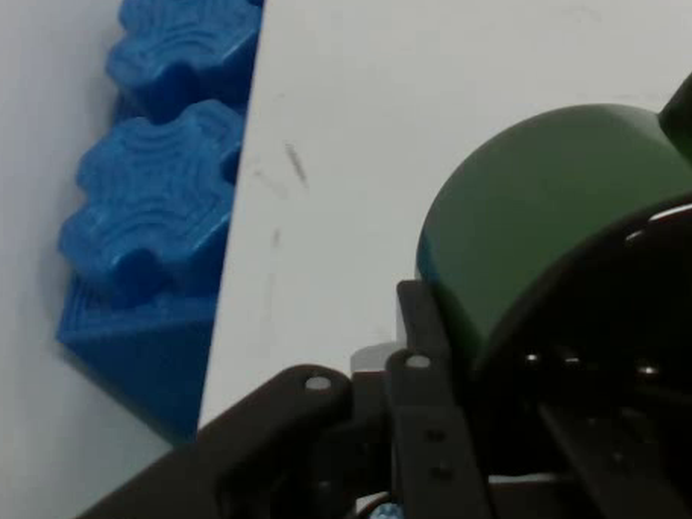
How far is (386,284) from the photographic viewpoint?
400 mm

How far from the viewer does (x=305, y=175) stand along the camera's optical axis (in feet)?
1.49

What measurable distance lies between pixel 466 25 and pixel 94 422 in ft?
1.10

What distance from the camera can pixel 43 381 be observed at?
545mm

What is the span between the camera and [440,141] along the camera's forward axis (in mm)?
437

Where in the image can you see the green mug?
(568, 217)

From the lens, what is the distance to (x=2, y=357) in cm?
51.5

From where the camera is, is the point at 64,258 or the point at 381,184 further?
the point at 64,258

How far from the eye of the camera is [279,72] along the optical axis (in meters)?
0.51

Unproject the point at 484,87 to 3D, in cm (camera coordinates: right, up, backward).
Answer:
(6.7, 8.4, -44.8)

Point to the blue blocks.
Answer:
(166, 164)

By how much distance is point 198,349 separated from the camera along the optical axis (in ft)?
1.77

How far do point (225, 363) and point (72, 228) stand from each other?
18.1 cm

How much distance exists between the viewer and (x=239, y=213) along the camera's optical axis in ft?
1.49

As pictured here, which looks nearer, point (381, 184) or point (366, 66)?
point (381, 184)

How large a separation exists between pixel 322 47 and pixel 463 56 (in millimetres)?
85

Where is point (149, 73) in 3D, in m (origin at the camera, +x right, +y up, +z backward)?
(-0.129, 0.122, -0.593)

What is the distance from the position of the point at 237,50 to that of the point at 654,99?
271 millimetres

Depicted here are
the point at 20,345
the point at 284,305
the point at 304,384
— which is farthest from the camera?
the point at 20,345
